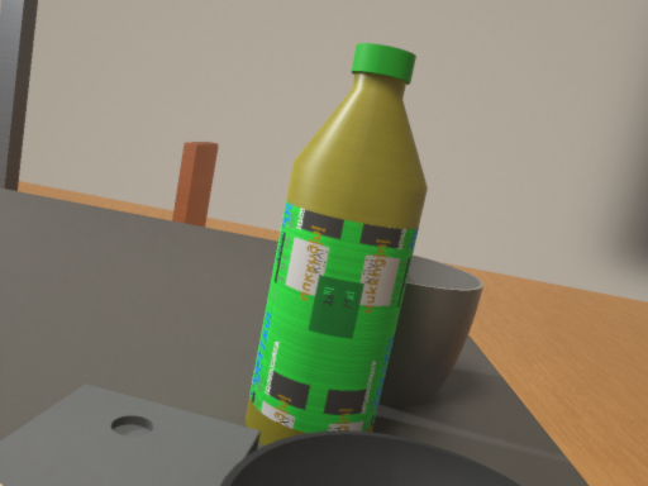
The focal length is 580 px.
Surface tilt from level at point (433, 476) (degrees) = 53
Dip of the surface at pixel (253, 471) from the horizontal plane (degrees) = 63
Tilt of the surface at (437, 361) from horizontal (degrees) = 80
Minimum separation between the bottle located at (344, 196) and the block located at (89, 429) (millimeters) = 22
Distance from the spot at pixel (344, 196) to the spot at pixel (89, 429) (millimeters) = 146
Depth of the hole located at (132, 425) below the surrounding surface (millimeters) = 4
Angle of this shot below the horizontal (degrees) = 10
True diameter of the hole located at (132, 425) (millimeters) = 17
